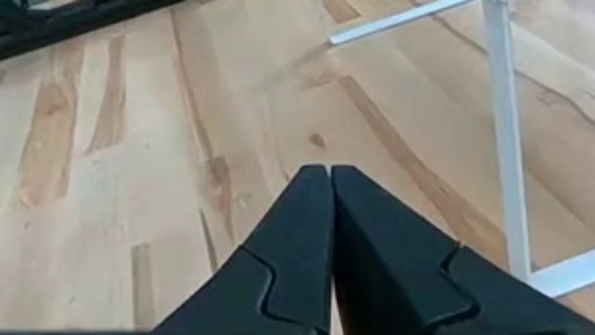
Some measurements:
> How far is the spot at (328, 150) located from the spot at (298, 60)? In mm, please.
~143 millimeters
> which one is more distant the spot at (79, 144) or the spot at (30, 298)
the spot at (79, 144)
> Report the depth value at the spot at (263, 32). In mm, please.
~603 millimeters
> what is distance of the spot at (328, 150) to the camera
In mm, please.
~416 millimeters
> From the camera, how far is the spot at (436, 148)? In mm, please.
~387 millimeters
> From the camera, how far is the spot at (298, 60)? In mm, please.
~534 millimeters
